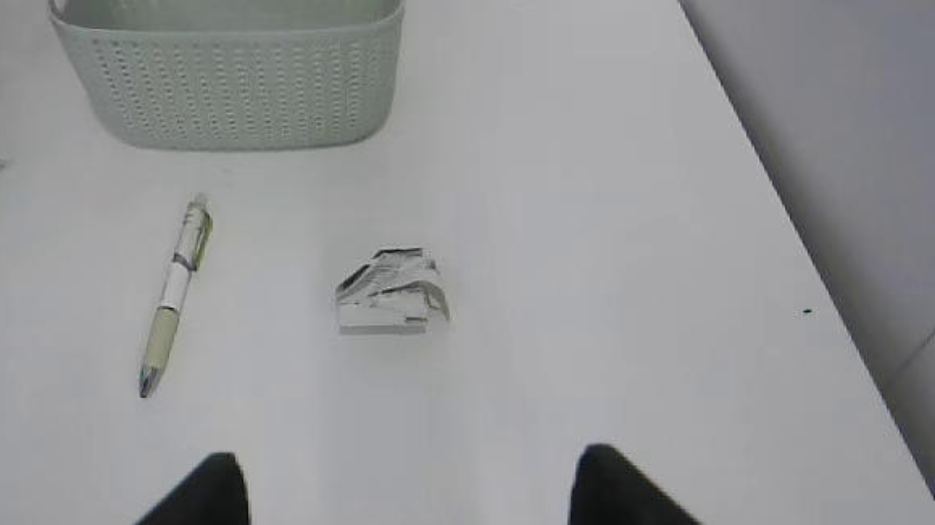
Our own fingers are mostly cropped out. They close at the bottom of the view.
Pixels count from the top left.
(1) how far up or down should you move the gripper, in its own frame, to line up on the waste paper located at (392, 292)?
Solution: Down by 3.1 inches.
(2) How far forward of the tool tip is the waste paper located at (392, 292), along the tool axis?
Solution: 11.8 inches.
